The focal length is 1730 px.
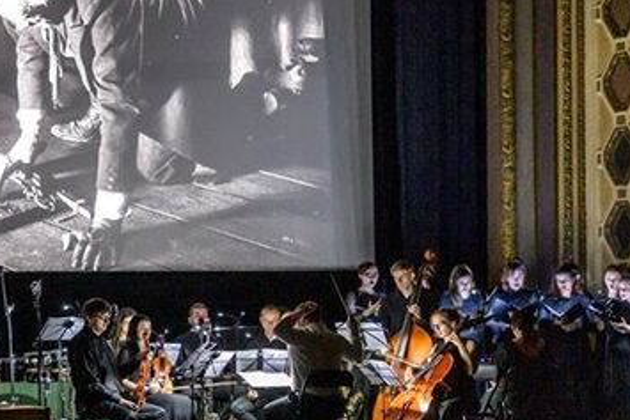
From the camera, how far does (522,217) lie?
16305 mm

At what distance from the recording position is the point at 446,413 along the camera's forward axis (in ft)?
39.9

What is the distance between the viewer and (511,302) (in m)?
14.4

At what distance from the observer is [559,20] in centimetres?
1589

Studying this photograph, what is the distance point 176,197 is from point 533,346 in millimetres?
4624

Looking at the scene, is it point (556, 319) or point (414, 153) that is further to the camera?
point (414, 153)

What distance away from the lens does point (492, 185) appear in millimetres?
16523

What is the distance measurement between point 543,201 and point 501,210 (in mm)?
450

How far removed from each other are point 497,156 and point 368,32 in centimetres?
170

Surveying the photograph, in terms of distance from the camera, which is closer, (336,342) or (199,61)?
(336,342)

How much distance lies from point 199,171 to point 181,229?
1.86ft

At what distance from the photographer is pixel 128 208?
15.7m

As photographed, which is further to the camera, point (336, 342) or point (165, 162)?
point (165, 162)

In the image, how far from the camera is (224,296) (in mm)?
16053

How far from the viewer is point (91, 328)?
1190 cm

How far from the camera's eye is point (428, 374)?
40.4 feet

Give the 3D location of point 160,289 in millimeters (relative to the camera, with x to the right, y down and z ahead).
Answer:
(-1417, 736, 15842)

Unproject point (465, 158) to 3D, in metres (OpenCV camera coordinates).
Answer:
(1.42, -0.49, 16.54)

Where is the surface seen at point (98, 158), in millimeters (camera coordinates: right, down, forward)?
(-1967, -467, 15616)

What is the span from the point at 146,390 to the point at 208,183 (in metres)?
3.94

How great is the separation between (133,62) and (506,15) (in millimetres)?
3548
